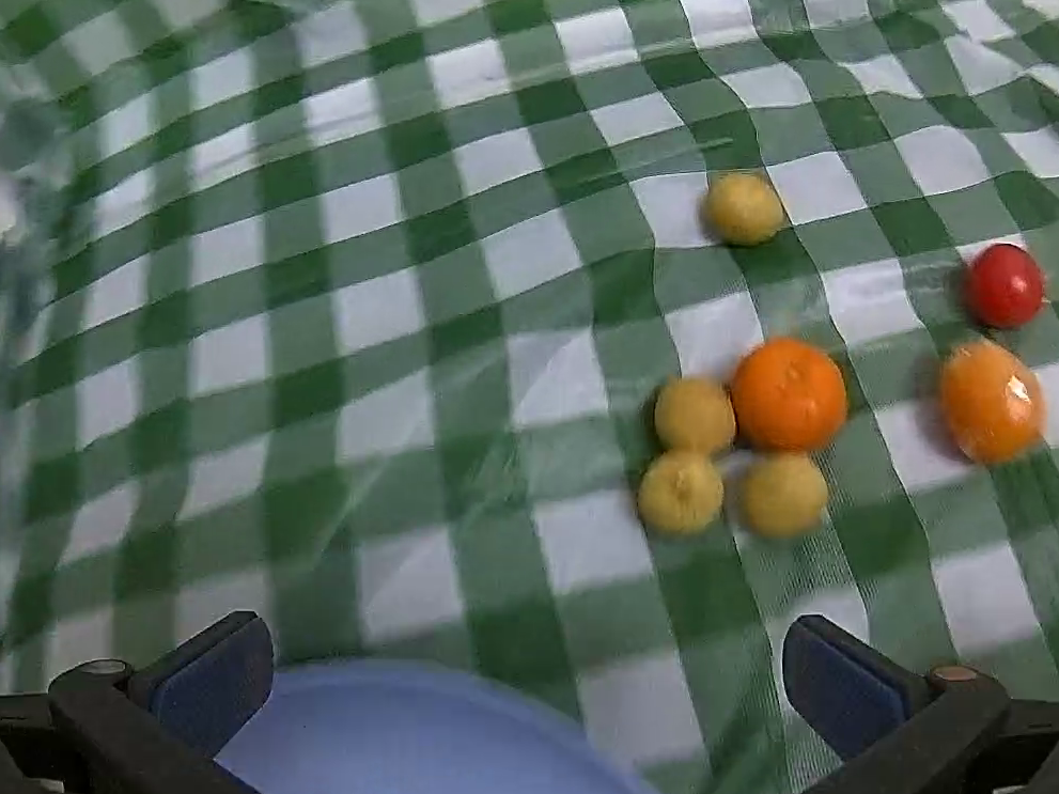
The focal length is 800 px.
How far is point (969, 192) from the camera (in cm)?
28.1
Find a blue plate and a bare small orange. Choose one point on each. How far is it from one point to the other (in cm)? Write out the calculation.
Blue plate: pixel (372, 750), depth ≈ 21.2 cm
Bare small orange: pixel (788, 388), depth ≈ 24.0 cm
Gap across the image ≈ 16.4 cm
Depth gap = 24.0 - 21.2 = 2.8 cm
Straight-line distance = √(gap across the image² + depth gap²) = √(16.4² + 2.8²) = 16.6 cm
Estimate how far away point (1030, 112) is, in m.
0.294
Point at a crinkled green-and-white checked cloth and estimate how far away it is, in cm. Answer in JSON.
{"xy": [367, 50], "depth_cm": 35.3}
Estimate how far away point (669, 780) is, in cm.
21.0
